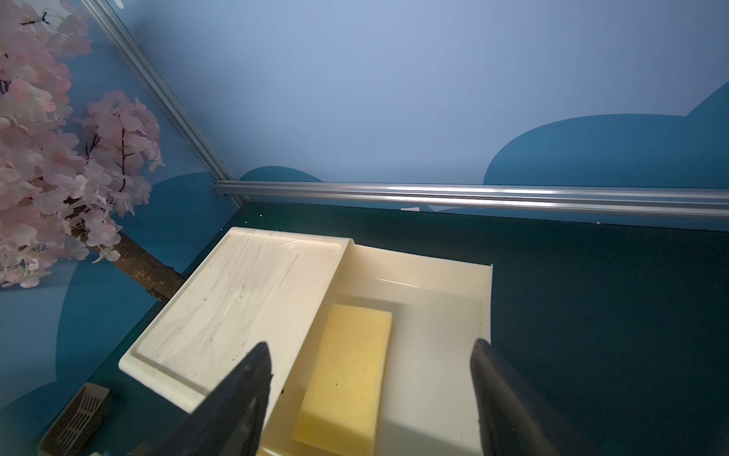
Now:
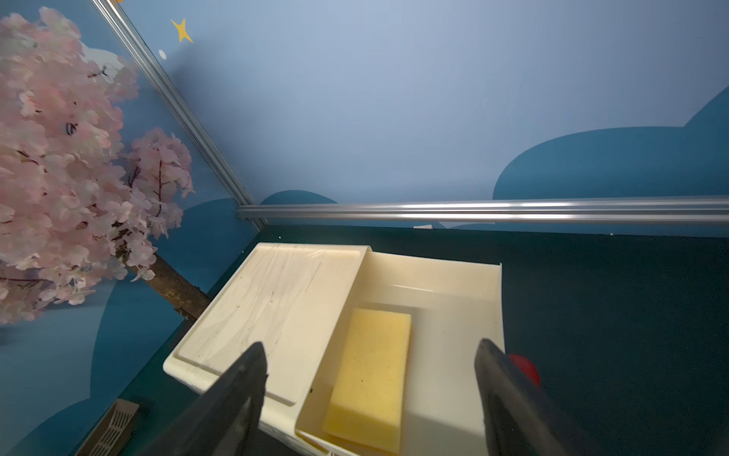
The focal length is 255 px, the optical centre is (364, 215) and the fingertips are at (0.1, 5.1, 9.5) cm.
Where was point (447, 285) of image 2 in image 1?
[434, 282]
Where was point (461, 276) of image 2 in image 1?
[449, 274]
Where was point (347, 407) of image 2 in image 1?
[318, 414]
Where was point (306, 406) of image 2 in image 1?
[276, 410]
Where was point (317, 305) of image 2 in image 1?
[292, 301]
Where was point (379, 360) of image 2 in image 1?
[355, 361]
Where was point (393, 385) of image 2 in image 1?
[369, 389]
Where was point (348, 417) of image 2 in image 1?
[319, 424]
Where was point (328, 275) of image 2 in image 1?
[305, 269]
